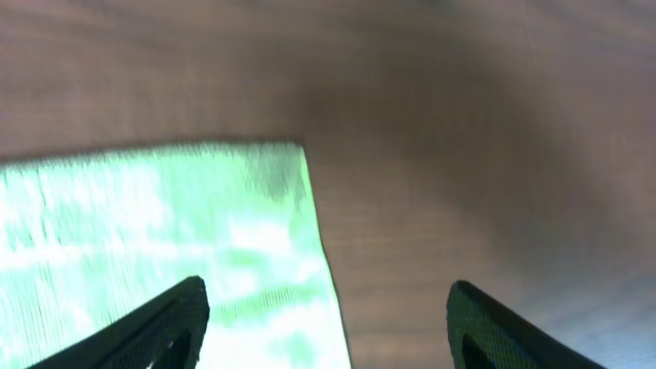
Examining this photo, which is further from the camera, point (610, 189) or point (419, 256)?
point (610, 189)

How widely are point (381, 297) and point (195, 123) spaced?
0.160 metres

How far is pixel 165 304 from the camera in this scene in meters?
0.078

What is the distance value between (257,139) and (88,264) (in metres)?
0.118

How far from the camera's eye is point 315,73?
21.7cm

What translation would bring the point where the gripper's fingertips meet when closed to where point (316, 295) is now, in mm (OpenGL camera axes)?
(-5, -36, -113)

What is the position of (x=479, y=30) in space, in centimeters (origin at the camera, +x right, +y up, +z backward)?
(11.4, 11.3, -24.4)

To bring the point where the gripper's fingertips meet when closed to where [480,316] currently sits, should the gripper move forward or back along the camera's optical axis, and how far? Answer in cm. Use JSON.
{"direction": "back", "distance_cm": 2.2}

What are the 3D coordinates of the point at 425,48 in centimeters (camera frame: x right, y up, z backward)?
(7.1, 9.5, -23.5)

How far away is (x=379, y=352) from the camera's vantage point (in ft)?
0.698

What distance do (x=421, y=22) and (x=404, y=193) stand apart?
0.123m

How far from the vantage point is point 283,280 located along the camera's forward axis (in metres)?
0.205

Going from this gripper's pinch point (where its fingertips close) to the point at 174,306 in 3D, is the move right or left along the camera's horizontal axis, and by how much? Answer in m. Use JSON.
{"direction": "left", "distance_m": 0.035}

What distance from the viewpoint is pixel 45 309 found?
0.178 meters

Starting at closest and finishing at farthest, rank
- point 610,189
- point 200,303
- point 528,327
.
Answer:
point 528,327 → point 200,303 → point 610,189

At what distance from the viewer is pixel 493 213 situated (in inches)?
9.28

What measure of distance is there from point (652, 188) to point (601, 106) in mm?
79

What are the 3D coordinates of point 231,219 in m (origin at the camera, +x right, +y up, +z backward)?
(-0.057, -0.022, -0.201)

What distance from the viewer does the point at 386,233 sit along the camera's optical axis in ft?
0.719

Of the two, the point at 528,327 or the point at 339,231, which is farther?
the point at 339,231

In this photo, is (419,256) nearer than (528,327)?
No

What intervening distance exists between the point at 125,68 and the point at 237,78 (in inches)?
2.54

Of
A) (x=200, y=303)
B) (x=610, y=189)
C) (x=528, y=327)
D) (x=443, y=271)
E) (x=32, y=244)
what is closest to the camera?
(x=528, y=327)

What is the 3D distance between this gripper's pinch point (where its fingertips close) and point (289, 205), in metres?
0.118

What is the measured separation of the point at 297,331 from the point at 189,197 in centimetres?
10.5

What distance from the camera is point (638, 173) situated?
10.36 inches

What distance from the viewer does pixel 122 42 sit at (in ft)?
0.642
